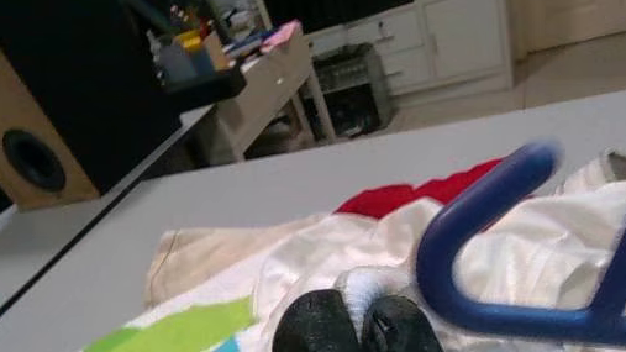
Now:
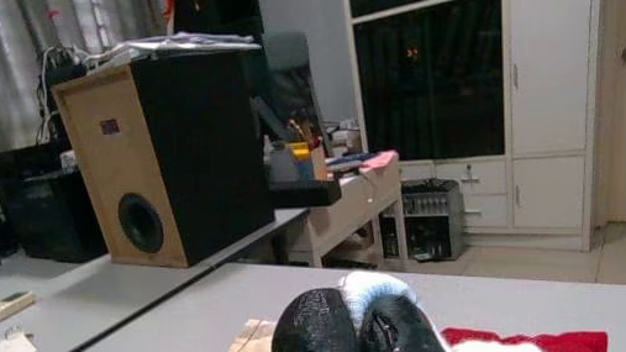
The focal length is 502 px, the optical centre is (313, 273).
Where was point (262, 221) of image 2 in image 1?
[169, 130]
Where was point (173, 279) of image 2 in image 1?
[88, 213]
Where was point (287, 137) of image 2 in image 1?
[171, 29]
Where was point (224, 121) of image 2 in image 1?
[90, 24]
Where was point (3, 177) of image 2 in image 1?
out of view
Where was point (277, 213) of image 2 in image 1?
[182, 117]
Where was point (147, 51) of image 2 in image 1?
out of view
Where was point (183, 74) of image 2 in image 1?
out of view
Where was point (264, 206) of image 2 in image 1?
[168, 114]
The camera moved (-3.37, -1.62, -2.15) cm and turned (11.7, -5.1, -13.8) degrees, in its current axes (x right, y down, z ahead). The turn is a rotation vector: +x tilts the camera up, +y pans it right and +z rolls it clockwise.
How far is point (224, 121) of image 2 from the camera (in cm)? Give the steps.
Same point in image 1: (90, 24)
Lens distortion: small
Without the rotation = (90, 24) rotated by (-11.7, 5.1, 13.8) degrees = (203, 111)
Shift in x = 203 - 224 = -21 px
Pixels from centre = 203 - 313 = -110 px
Depth = (focal length * move right - pixels from centre * move ahead) / shift = (502 * (-3.37) - (-110) * (-2.15)) / (-21) = (-1691.74 - 236.5) / (-21) = -1928.24 / (-21) = 91.8 cm
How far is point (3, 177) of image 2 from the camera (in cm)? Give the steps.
Same point in image 1: out of view, so can't triangulate
Depth by eye ≈ 105.2 cm
